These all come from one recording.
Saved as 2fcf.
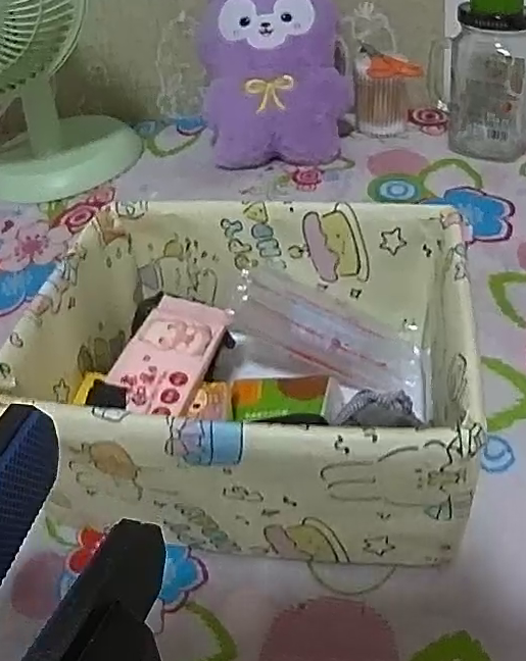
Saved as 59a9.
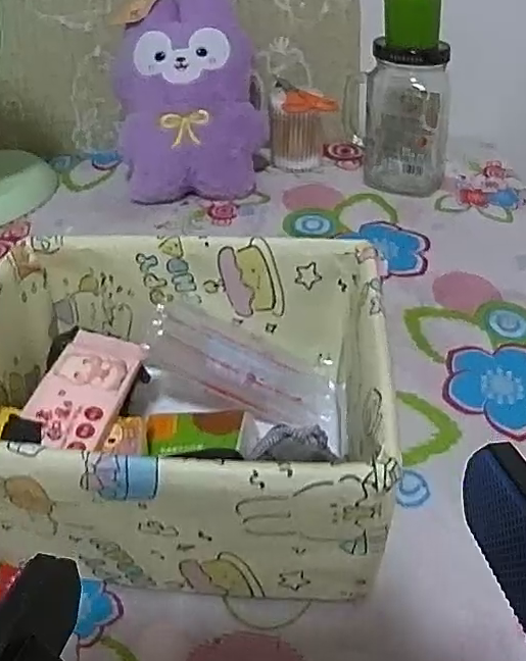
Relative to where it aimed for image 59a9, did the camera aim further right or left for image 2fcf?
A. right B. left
B. left
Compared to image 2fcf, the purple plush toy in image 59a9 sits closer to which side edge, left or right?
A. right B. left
B. left
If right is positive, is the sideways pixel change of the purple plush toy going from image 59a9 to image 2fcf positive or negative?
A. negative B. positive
B. positive
